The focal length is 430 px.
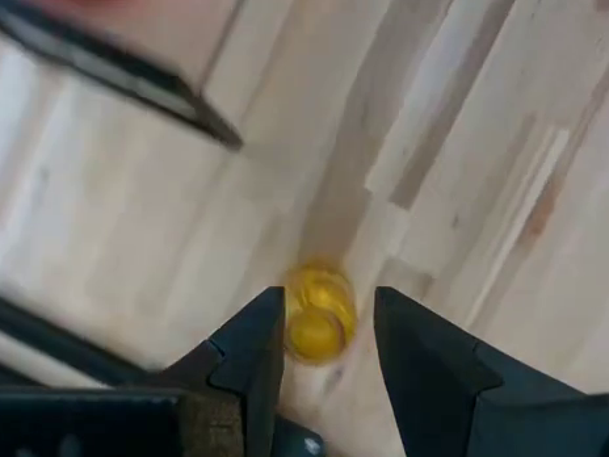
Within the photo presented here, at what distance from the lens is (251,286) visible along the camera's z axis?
357 mm

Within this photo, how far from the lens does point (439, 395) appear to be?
71mm

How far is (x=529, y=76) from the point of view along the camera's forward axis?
34.1 cm

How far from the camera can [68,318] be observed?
0.364 m

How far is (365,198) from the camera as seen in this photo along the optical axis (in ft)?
1.149

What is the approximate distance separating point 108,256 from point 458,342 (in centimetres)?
34.5

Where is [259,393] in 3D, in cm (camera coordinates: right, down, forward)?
(-0.7, 2.6, 6.7)

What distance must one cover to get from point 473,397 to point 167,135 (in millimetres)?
339

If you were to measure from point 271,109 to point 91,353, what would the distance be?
10.06 inches

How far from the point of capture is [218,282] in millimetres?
358

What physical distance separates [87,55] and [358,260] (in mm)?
244

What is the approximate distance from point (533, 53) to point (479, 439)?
363 millimetres

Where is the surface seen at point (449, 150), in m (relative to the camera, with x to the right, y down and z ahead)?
(0.117, -0.063, 0.346)

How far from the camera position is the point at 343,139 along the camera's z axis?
1.142 ft

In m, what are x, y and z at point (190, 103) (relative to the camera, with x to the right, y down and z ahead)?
(-0.055, -0.061, 0.205)

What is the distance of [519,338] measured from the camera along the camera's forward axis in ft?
1.155

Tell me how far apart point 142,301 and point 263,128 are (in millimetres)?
179

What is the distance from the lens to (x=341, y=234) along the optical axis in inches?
13.87
